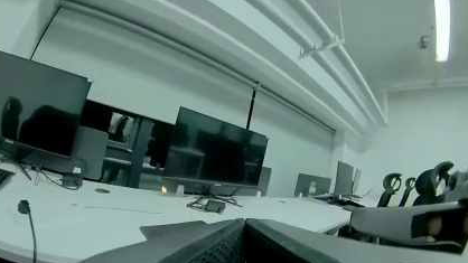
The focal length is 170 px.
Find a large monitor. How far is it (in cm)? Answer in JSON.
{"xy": [213, 151], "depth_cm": 89.3}
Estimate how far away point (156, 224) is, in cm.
50.4
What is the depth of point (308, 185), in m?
1.63
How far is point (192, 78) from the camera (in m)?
1.23
